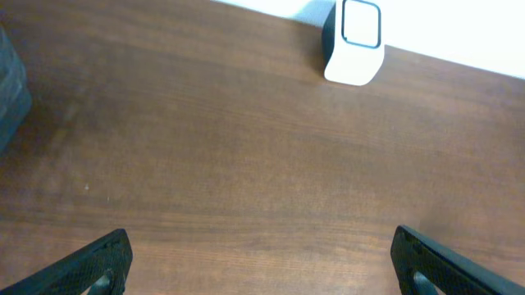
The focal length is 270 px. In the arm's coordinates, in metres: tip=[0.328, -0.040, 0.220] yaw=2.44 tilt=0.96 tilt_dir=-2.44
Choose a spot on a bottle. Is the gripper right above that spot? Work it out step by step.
Bottle: at (15, 97)
Going straight down, the gripper lands at: (213, 271)
Gap right in the picture ~ -0.230 m
Gap up in the picture ~ 0.164 m
Picture right, in the arm's axes = (cos(yaw), sin(yaw)) = (cos(2.44), sin(2.44)) = (-0.764, 0.645)
Picture up, in the arm's axes = (-sin(yaw), cos(yaw)) = (-0.645, -0.764)
Move = gap right * picture right + gap up * picture up = -0.230 * (-0.764, 0.645) + 0.164 * (-0.645, -0.764) = (0.070, -0.274) m
New position = tip + move = (0.328, -0.040) + (0.070, -0.274) = (0.398, -0.314) m
Distance to move = sqrt(0.070**2 + (-0.274)**2) = 0.283 m
Lined up (within 0.02 m)? 0.283 >= 0.02, so no
